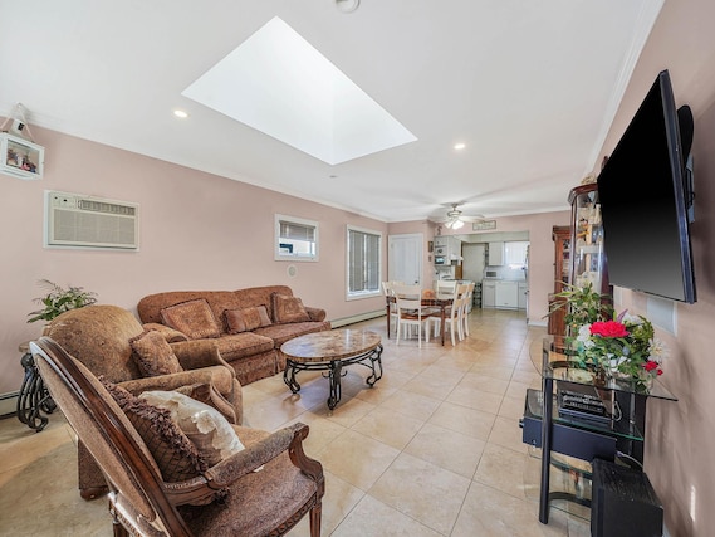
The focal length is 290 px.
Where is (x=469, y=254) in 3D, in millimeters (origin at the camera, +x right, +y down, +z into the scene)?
(3650, -451, 9485)

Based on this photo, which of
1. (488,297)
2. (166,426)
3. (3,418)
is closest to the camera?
(166,426)

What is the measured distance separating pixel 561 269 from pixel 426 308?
2.57 m

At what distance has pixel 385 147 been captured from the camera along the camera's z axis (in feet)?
10.5

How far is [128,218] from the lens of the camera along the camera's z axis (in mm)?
3031

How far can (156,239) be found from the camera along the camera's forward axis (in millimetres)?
3263

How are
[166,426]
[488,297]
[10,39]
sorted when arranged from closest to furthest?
[166,426] < [10,39] < [488,297]

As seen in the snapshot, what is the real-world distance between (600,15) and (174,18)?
228 centimetres

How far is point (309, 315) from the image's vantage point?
4.43m

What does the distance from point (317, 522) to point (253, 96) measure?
10.3ft

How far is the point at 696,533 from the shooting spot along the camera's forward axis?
104cm

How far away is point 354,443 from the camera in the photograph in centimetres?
207

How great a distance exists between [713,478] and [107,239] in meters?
4.30

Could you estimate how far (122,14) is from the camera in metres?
1.53

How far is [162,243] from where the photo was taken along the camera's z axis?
10.9ft

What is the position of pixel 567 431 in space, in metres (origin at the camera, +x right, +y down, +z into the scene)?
(1.01, 0.79, 1.41)

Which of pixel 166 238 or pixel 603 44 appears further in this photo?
pixel 166 238

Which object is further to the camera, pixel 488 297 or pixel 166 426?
pixel 488 297

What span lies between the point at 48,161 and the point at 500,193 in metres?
5.77

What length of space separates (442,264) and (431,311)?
2.96 m

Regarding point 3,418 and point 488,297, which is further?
point 488,297

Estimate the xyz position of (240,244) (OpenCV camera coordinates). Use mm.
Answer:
(-1697, -345, 4126)

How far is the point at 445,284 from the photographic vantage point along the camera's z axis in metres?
6.09
